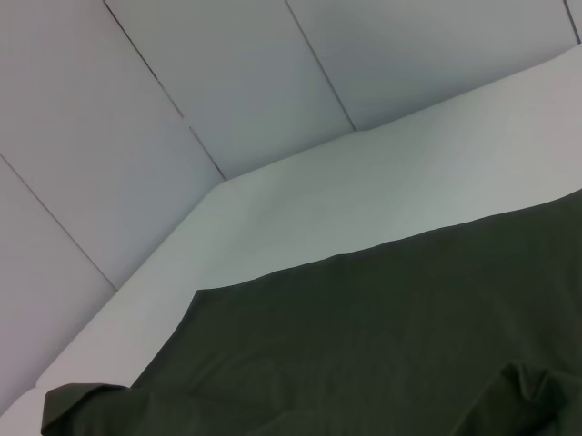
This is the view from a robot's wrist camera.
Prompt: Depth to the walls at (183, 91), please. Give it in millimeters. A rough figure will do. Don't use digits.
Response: one thousand one hundred eighty-three millimetres

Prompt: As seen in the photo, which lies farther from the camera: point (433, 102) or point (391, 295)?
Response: point (433, 102)

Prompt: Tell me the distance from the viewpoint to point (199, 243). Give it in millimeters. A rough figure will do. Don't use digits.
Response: one thousand three millimetres

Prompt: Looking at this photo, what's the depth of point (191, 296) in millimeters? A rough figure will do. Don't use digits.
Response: eight hundred twenty-three millimetres

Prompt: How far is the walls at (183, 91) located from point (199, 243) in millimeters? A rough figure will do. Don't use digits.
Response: three hundred seventy-two millimetres

